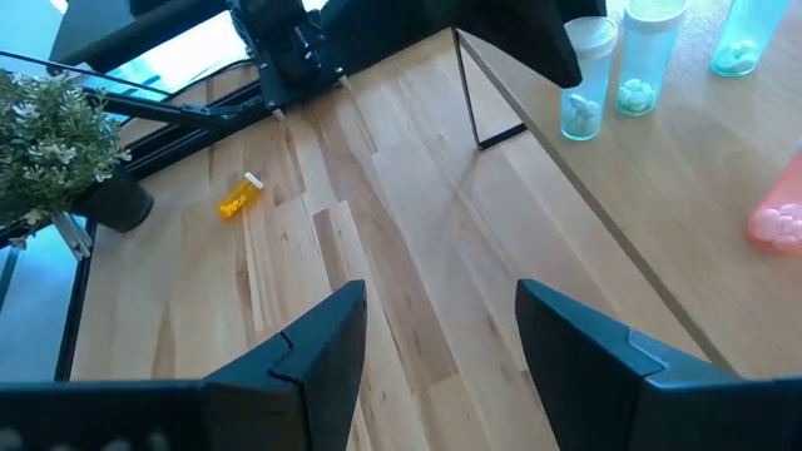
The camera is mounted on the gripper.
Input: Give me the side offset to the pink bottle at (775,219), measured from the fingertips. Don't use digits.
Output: Right: one hundred forty-eight millimetres
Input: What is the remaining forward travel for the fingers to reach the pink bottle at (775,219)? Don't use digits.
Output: Sixty-nine millimetres
